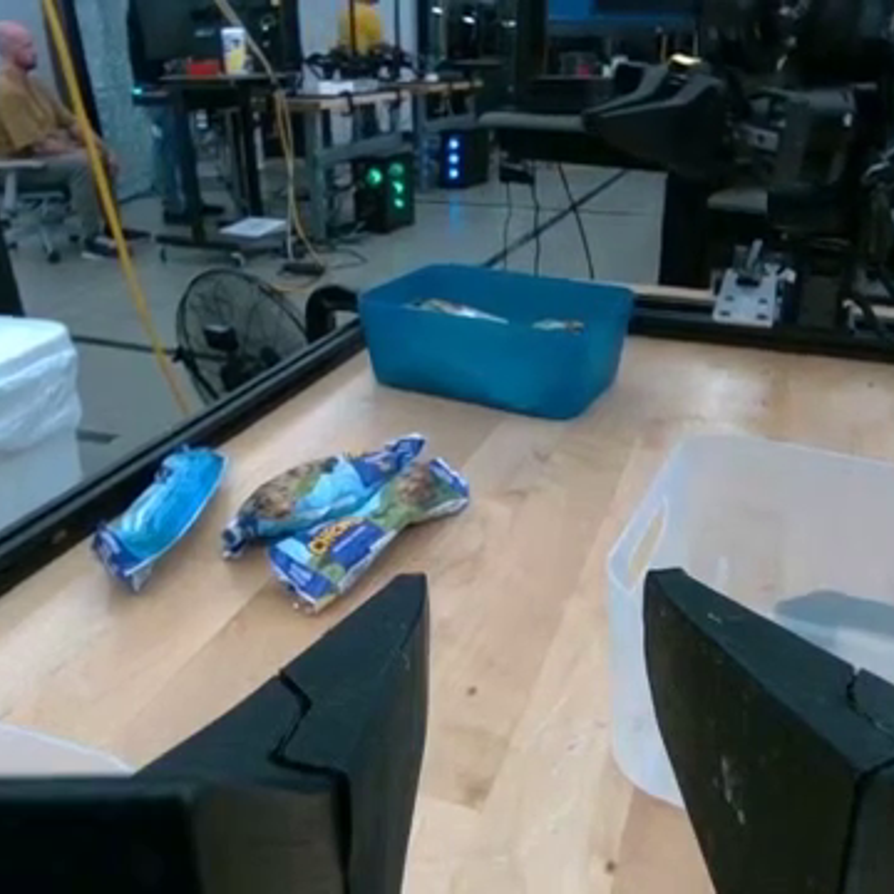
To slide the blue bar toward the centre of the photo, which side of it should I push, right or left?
Left

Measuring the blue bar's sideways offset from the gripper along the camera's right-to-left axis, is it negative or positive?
Positive

